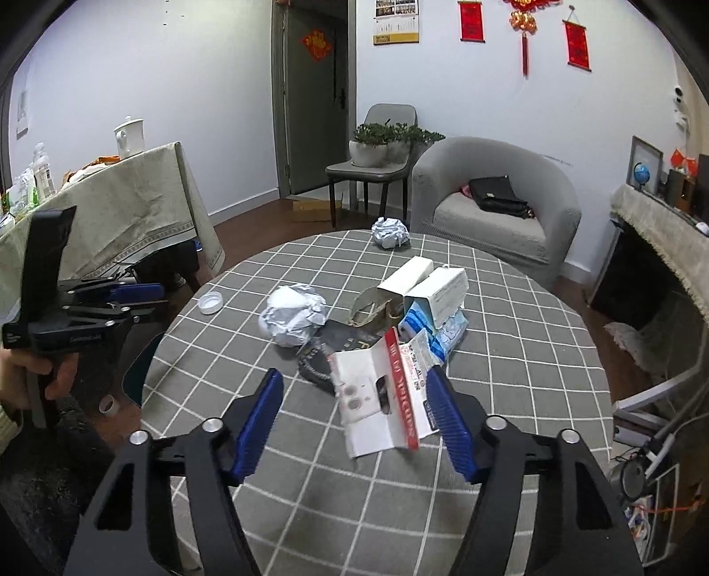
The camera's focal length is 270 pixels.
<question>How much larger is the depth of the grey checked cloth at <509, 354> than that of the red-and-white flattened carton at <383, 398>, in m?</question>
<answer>0.05 m</answer>
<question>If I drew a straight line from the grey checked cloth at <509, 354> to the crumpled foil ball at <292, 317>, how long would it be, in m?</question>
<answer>0.21 m</answer>
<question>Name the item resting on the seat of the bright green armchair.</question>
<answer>The armchair is grey rather than bright green, and a black bag is resting on its seat.</answer>
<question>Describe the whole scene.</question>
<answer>A round table with a grey grid-patterned cover holds crumpled white balls, opened cartons and a blue-and-white packet, with dark gripper arms with blue pads reaching in from the bottom. Behind it are an armchair, a chair with potted plants and a white wall with red hanging decorations. At the left, a hand holds a black device beside another cloth-covered table.</answer>
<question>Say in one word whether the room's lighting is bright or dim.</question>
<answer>Bright</answer>
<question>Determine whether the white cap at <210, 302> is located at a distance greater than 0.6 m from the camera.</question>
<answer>no</answer>
